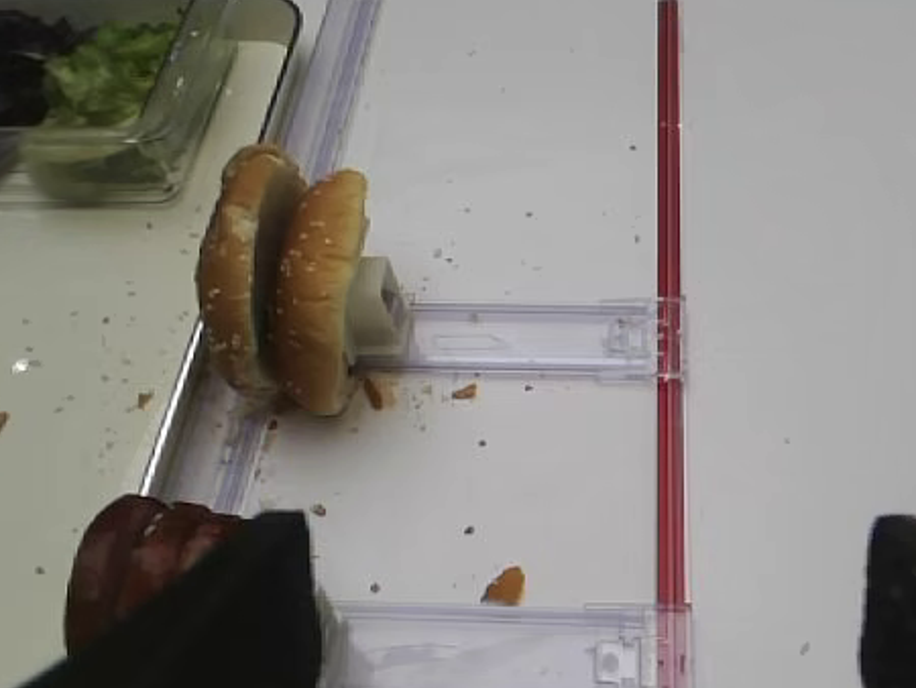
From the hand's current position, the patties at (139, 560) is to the left.
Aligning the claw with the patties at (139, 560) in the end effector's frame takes 13.0 centimetres left and 9.9 centimetres down.
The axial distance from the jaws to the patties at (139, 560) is 14.6 centimetres.
